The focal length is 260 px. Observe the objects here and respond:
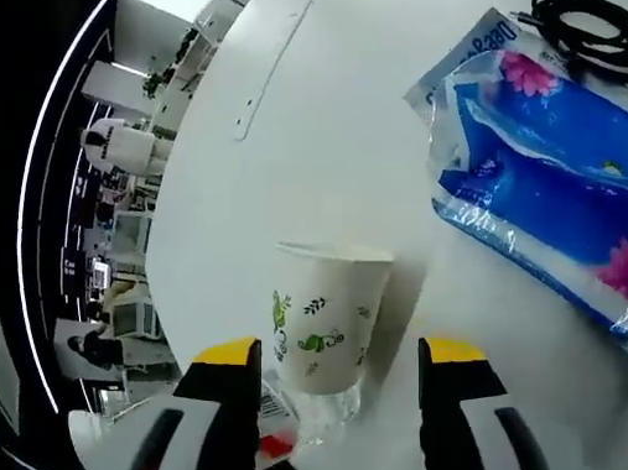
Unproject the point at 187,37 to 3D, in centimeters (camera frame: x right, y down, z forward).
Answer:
(-171.5, -248.2, 234.5)

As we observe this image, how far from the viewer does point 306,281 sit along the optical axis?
0.388ft

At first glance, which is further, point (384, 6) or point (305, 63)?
point (305, 63)

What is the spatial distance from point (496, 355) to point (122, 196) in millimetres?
3416

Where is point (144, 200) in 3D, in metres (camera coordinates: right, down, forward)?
(-1.882, -0.352, 2.425)

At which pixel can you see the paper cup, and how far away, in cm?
(326, 316), 11.7 cm

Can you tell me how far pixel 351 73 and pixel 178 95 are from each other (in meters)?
3.229

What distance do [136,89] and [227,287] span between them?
244.93 inches

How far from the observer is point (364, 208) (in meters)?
0.178

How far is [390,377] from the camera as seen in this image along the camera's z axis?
0.468 ft

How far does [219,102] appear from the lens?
0.476 m

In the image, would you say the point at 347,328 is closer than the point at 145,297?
Yes

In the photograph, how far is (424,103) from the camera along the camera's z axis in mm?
135

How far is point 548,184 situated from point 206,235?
1.304 feet

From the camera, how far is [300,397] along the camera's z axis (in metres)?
0.123

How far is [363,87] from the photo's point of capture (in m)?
0.197

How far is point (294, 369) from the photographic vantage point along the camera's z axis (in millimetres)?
125

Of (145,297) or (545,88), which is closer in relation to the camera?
(545,88)
